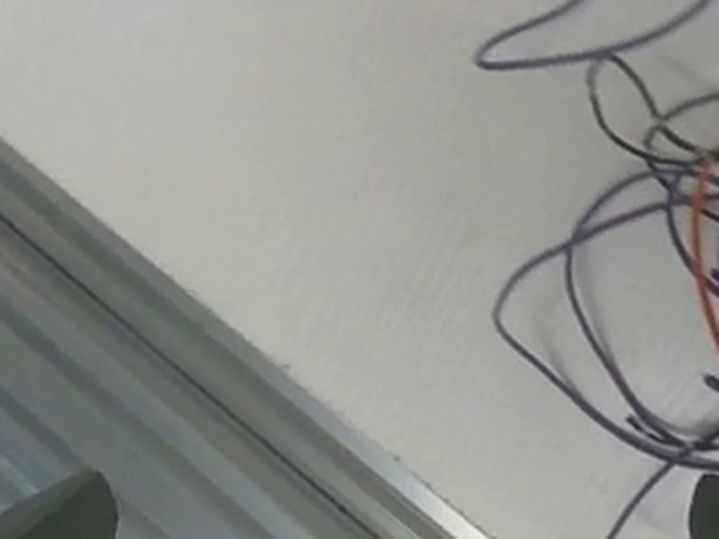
Input: How far off is the point at <339, 290> from the point at <114, 92> in cm? Leave out the unit.
Output: 9.8
Input: Need depth of the point at <296, 529> from the camera. In cm, please. Leave out the unit.
Output: 32.6
Input: Tell which is farther away: the point at <680, 132> or the point at <339, 290>.
Output: point at <339, 290>
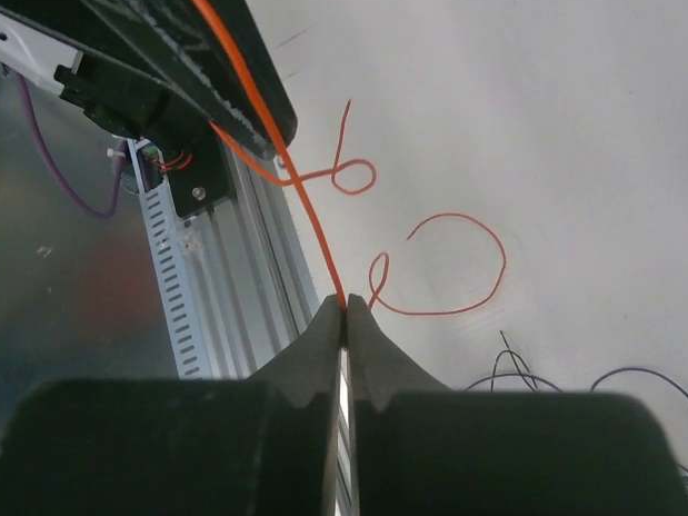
Input: How far off is the point at <59, 119> from the point at <210, 59> in cm? Leave out the unit.
Output: 61.0
Input: Need depth of the point at <616, 106> from the camera. In cm, please. Leave out the unit.
Output: 35.0
Input: Tell which is farther away: the point at <210, 59> or the point at <375, 286>.
Output: point at <375, 286>
